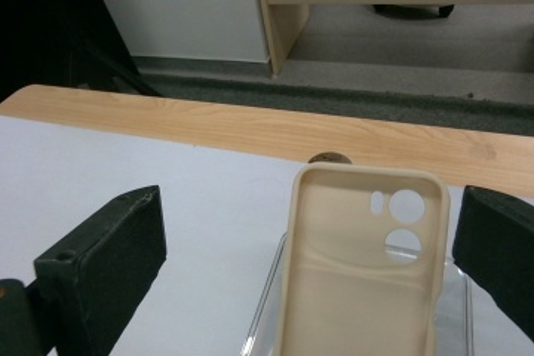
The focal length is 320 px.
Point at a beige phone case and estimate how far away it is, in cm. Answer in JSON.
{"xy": [359, 295], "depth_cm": 17.2}
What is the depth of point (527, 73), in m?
1.31
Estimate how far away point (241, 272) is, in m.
0.26
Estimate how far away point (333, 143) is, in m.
0.36
